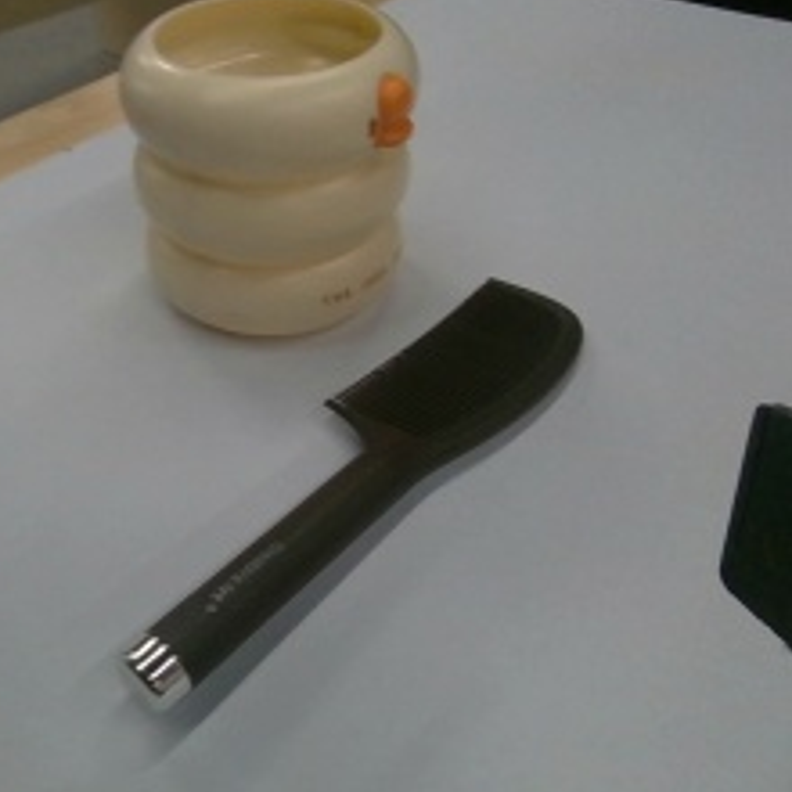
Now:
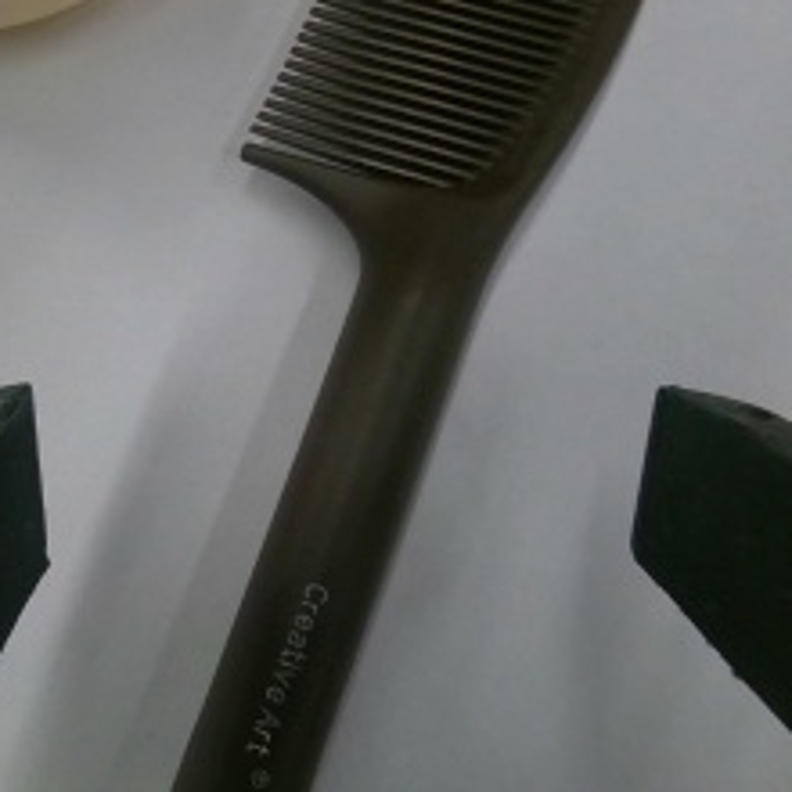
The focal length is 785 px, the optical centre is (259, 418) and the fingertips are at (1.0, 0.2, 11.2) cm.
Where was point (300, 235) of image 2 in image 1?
[338, 444]
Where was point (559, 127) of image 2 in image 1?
[486, 425]
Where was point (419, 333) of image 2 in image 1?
[366, 486]
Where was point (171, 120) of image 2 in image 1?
[304, 385]
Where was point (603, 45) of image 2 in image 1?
[526, 394]
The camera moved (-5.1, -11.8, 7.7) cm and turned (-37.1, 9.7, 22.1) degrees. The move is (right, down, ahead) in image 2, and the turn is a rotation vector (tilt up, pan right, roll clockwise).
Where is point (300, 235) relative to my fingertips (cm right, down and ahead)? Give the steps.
Match in image 1: (338, 444)
Lens distortion: small
With the camera's turn undone = (338, 444) rotated by (37.1, -9.7, -22.1) degrees = (95, -134)
Shift in y = -134 - 235 = -369 px
Pixels from centre = -134 - 418 = -552 px
Depth = (focal length * move down - pixels from centre * move ahead) / shift = (785 * (-11.8) - (-552) * 7.7) / (-369) = (-9263 - (-4250.4)) / (-369) = -5012.6 / (-369) = 13.6 cm
Right of the camera = (x - centre x) * depth / focal length = (300 - 259) * 13.6 / 785 = 0.7 cm
Down from the camera = (y - centre y) * depth / focal length = (235 - 418) * 13.6 / 785 = -3.2 cm
Offset = (right, down, depth) - fingertips = (0.7, -3.2, 13.6) - (1.0, 0.2, 11.2) = (-0.3, -3.4, 2.4) cm
Between the fingers? no
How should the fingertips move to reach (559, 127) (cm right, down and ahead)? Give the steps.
Match in image 1: (486, 425)
Lens distortion: small
With the camera's turn undone = (486, 425) rotated by (37.1, -9.7, -22.1) degrees = (255, -231)
Shift in y = -231 - 127 = -358 px
Pixels from centre = -231 - 418 = -649 px
Depth = (focal length * move down - pixels from centre * move ahead) / shift = (785 * (-11.8) - (-649) * 7.7) / (-358) = (-9263 - (-4997.3)) / (-358) = -4265.7 / (-358) = 11.9 cm
Right of the camera = (x - centre x) * depth / focal length = (559 - 259) * 11.9 / 785 = 4.5 cm
Down from the camera = (y - centre y) * depth / focal length = (127 - 418) * 11.9 / 785 = -4.4 cm
Offset = (right, down, depth) - fingertips = (4.5, -4.4, 11.9) - (1.0, 0.2, 11.2) = (3.5, -4.6, 0.7) cm
Between the fingers? no
